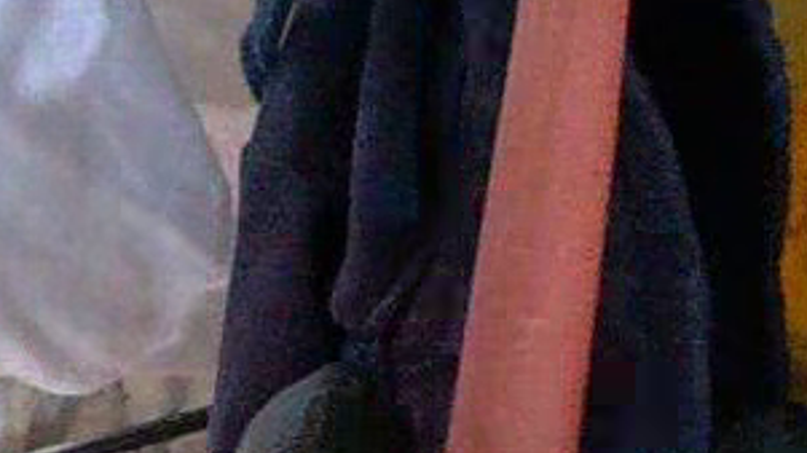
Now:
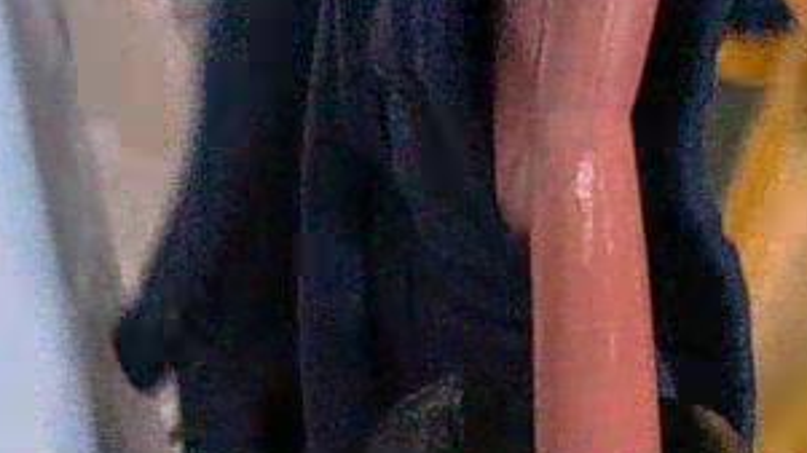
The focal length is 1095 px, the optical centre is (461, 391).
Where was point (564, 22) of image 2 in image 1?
moved
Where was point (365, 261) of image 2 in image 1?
moved
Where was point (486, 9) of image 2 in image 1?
moved
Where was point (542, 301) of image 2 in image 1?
moved
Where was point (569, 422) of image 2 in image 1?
moved
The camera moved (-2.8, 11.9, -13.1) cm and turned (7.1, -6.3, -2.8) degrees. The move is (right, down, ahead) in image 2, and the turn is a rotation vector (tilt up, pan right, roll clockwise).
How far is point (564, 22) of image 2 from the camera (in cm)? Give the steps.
Match in image 1: it moved, so can't triangulate
Estimated depth ≈ 7.5 cm
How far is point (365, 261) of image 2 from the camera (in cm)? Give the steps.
Match in image 1: it moved, so can't triangulate
Estimated depth ≈ 12.6 cm
